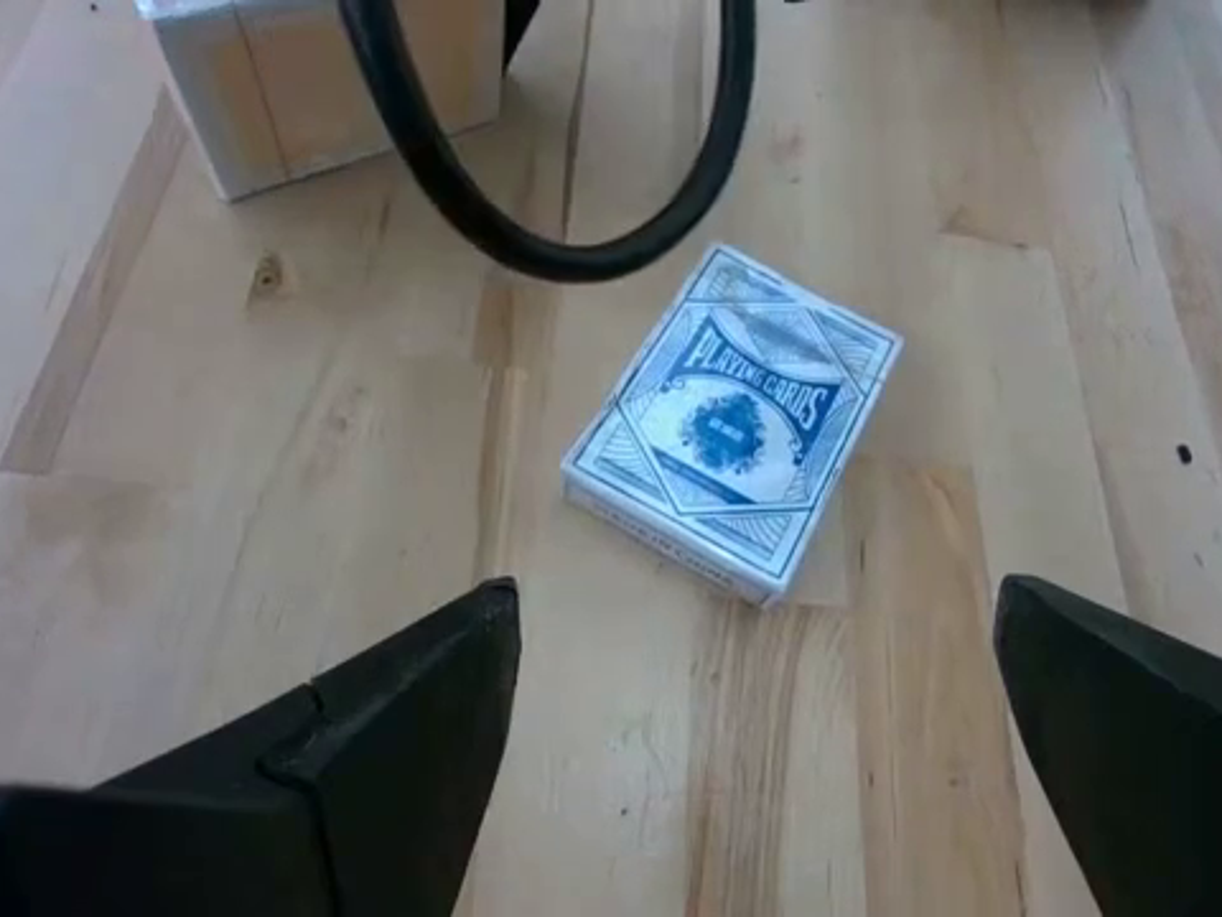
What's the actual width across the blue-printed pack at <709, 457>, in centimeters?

Approximately 6.4 cm.

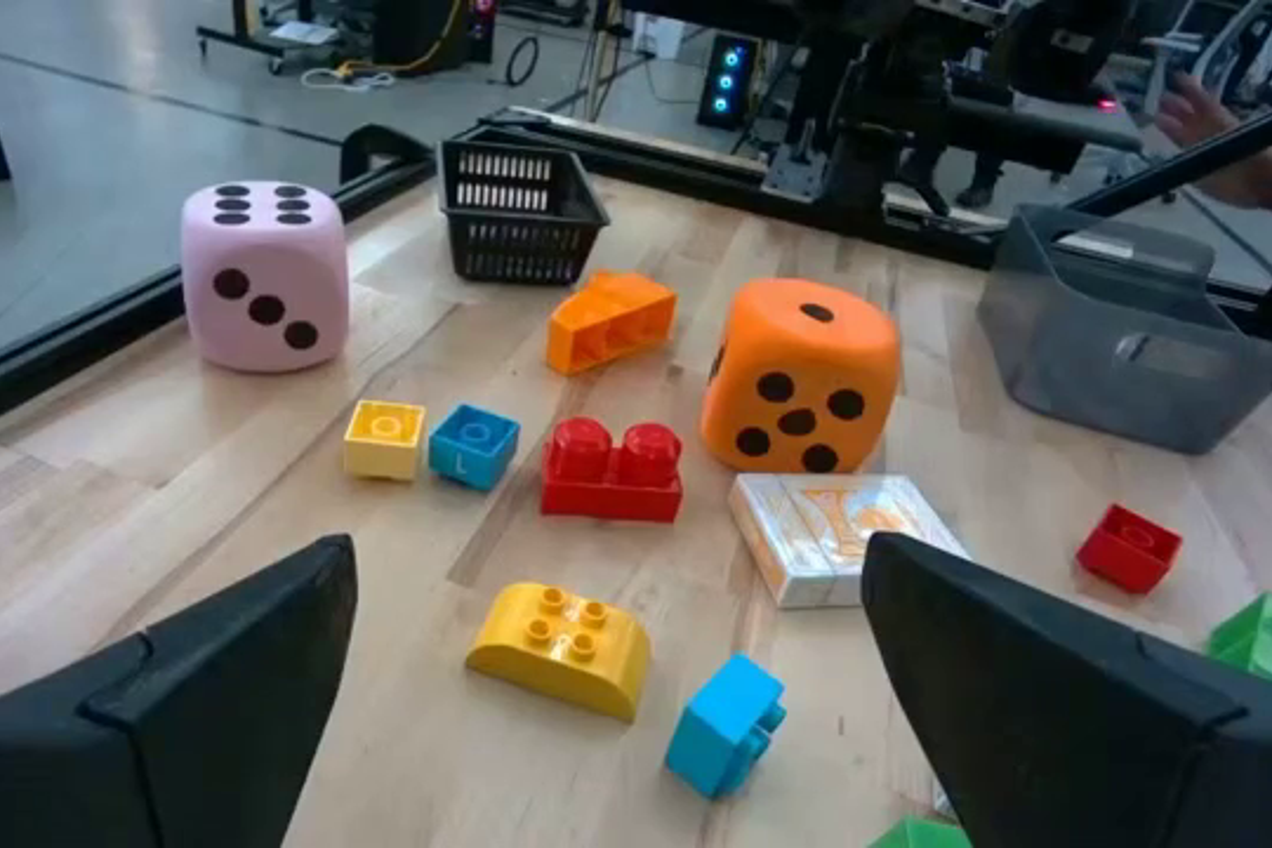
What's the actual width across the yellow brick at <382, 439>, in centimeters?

Approximately 3.3 cm.

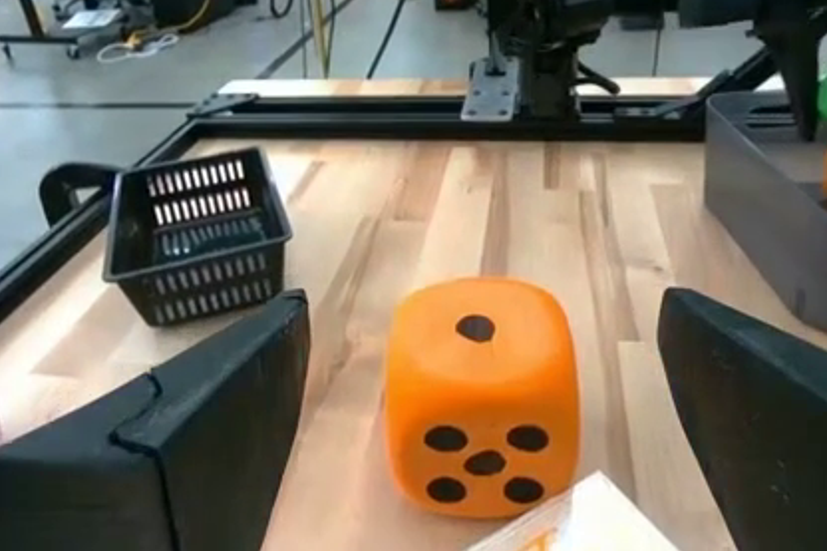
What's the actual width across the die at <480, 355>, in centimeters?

Approximately 7.7 cm.

